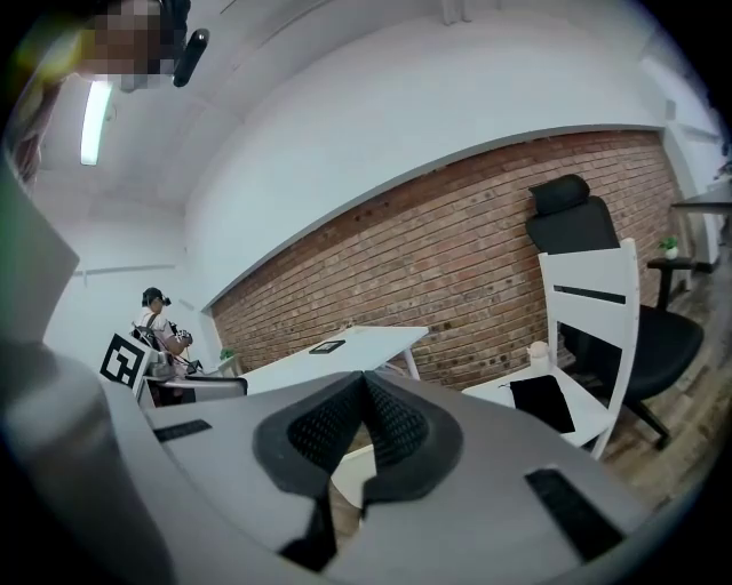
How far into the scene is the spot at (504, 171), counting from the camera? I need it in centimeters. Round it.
66 centimeters
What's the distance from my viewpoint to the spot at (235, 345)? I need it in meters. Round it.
1.64 meters
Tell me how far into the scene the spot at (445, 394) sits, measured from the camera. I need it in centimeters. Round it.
7 centimeters
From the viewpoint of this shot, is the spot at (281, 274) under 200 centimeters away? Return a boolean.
True
